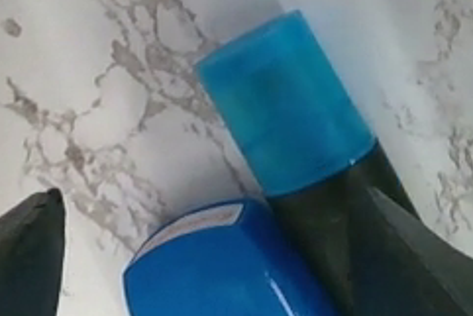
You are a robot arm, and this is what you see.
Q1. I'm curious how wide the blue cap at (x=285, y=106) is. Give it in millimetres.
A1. 24

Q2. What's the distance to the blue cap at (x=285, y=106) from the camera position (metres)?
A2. 0.16

